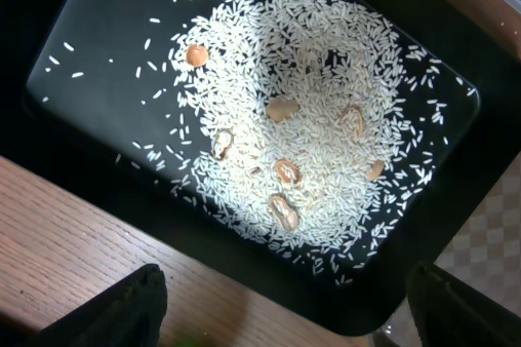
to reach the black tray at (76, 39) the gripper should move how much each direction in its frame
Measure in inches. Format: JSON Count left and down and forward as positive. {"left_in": 4.7, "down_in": -2.1, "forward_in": 5.2}
